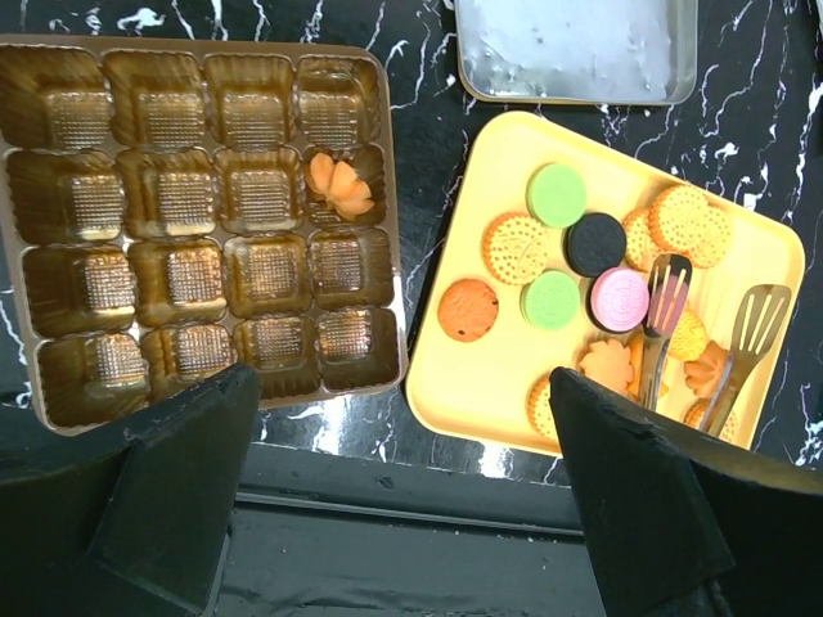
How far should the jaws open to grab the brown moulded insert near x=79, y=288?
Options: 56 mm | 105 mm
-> 56 mm
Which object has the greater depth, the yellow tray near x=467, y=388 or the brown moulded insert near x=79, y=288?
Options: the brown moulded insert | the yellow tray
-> the yellow tray
